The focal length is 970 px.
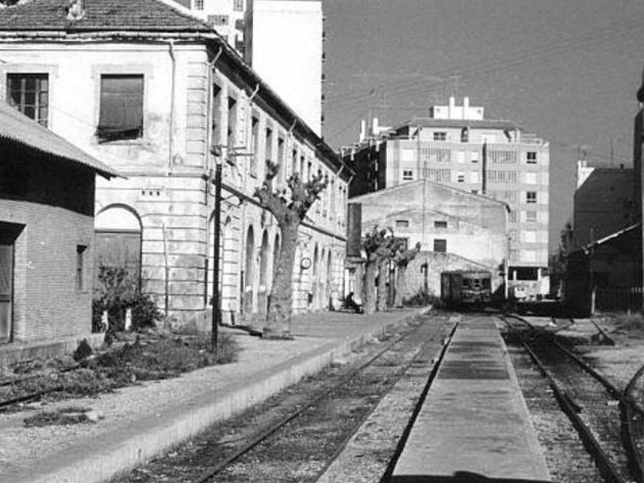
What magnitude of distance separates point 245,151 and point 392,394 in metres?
15.5

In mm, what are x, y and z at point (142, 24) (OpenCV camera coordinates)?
(-5002, -6057, 26960)

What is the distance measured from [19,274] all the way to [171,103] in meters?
9.98

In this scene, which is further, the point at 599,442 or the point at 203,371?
the point at 203,371

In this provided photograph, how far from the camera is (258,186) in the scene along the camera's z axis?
34.7m

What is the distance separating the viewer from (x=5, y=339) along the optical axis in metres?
17.6

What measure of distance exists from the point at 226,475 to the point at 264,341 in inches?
608

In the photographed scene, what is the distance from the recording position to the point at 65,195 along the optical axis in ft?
65.6

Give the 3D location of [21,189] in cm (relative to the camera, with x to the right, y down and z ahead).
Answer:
(-555, -95, 1779)

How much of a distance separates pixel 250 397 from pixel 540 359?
1174cm

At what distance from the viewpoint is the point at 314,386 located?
1743 centimetres

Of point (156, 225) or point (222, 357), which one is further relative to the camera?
point (156, 225)

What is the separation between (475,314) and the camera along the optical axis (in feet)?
193

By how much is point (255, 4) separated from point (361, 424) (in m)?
42.9

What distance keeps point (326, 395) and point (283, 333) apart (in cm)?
957

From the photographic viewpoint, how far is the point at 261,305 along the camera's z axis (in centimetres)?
3514

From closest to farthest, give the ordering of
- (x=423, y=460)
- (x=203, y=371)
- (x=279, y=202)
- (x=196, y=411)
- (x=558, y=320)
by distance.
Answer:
(x=423, y=460), (x=196, y=411), (x=203, y=371), (x=279, y=202), (x=558, y=320)

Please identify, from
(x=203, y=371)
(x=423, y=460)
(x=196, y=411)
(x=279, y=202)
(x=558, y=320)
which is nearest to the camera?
(x=423, y=460)

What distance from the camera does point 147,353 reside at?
17794mm

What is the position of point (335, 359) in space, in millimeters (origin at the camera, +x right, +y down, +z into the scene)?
(319, 2736, 22488)

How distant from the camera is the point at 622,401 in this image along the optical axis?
14.4 meters

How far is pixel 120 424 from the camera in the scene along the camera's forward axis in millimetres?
10290
